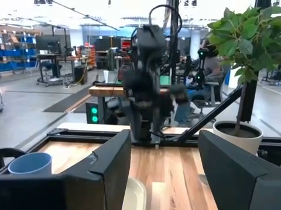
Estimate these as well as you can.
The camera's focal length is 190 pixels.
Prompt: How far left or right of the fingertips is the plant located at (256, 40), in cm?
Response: 22.3 centimetres right

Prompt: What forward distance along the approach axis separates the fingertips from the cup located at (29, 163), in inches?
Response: About 10.3 inches

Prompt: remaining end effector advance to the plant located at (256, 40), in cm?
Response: About 35.2 centimetres

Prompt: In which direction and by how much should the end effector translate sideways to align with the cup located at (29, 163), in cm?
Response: 29.0 centimetres left

